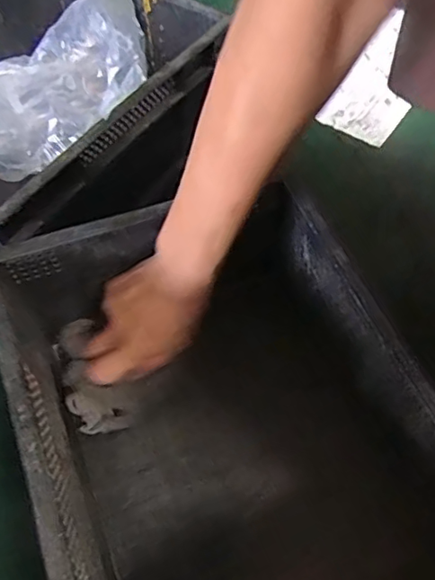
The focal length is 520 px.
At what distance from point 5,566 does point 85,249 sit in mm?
239

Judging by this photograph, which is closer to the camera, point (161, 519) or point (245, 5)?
point (245, 5)

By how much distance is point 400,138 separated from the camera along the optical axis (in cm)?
62.7

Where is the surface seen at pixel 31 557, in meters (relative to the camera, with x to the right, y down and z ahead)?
(-0.137, 0.198, 0.371)

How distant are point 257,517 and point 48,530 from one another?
166 millimetres

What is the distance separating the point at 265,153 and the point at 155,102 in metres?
0.234

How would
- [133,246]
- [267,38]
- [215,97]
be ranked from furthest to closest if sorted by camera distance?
[133,246] > [215,97] > [267,38]

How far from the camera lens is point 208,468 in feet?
1.310

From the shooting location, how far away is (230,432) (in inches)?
16.37

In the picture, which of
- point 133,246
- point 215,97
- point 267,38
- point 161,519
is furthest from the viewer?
point 133,246

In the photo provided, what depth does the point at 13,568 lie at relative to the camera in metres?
0.365

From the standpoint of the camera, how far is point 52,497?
0.928ft

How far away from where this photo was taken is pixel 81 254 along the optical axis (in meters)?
0.407

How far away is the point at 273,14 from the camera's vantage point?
0.961 feet

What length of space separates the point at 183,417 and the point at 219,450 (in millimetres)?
43

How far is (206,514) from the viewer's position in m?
0.379

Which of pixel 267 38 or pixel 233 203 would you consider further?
pixel 233 203

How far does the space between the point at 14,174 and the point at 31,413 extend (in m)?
0.251

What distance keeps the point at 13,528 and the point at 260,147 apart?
322 mm

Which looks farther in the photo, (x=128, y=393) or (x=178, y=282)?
(x=128, y=393)

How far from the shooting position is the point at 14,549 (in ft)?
1.219

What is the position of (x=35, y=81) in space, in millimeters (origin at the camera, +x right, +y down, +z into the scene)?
(-159, -180, 508)

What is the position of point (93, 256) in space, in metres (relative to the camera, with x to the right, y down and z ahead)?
(-0.093, -0.023, 0.413)
